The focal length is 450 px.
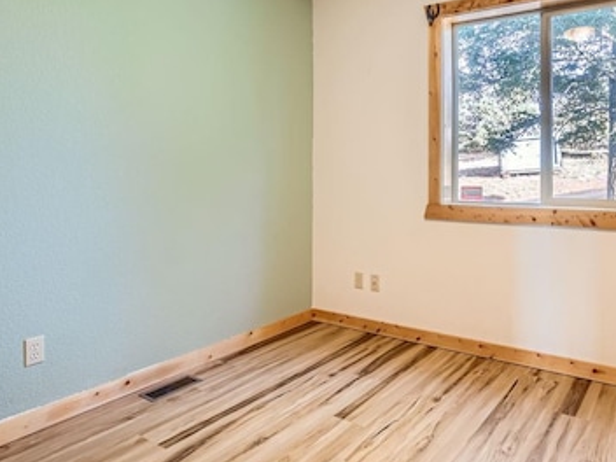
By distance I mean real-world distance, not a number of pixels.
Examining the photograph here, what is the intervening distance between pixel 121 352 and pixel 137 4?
5.84ft

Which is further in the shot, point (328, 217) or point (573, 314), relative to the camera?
point (328, 217)

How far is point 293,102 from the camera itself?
322 cm

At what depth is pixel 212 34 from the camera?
271 cm

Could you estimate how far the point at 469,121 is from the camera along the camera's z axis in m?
2.70

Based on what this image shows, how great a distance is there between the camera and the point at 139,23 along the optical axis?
2.41 meters

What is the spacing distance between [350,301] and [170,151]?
161cm

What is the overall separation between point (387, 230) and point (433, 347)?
2.68 ft

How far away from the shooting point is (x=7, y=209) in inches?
84.1

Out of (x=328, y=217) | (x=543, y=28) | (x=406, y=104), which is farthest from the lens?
(x=328, y=217)

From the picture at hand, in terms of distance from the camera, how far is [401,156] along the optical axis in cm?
294

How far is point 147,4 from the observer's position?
2422 millimetres

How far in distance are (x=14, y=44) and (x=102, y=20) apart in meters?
0.40

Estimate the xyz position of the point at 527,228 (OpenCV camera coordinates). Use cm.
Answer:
(127, -2, 242)

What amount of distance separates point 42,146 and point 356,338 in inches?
82.2

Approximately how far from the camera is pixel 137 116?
247cm

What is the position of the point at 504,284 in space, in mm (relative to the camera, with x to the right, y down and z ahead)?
(1178, 313, 2546)

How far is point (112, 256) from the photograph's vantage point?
247cm

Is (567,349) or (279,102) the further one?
(279,102)

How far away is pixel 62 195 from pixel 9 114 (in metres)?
0.39

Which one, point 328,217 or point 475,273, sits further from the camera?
point 328,217

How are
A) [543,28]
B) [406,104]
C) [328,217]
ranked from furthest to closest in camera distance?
1. [328,217]
2. [406,104]
3. [543,28]

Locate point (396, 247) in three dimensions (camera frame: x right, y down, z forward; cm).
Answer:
(63, 10, 304)
